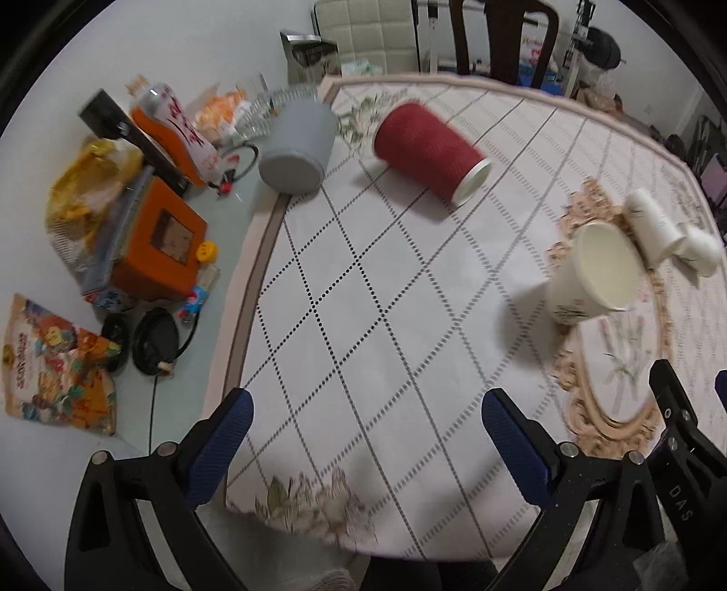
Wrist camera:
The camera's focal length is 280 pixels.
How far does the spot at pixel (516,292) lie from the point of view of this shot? ~9.6 in
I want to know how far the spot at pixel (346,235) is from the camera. ~11.4 in
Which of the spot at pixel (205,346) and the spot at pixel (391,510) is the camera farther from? the spot at pixel (205,346)
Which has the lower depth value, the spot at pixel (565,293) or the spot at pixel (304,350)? the spot at pixel (565,293)
